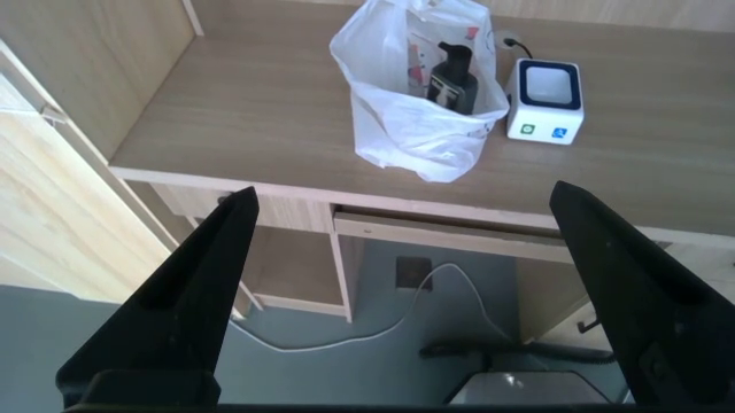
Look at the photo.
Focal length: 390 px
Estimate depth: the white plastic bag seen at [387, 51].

around 61.1 cm

